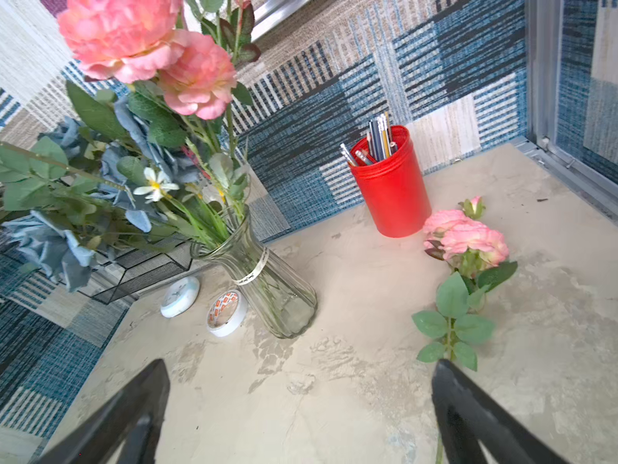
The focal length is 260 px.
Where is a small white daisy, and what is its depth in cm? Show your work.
Position in the image: (154, 185)
Edge pixels: (150, 201), (163, 173)
Apparent span = √((163 − 150)² + (201 − 173)²) = 31 px
Actual span ≈ 3.1 cm
Depth = focal length × actual span / apparent span = 260 × 3.1 / 31 = 26.0 cm
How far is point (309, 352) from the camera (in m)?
0.417
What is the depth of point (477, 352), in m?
0.309
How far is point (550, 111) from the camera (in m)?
0.472
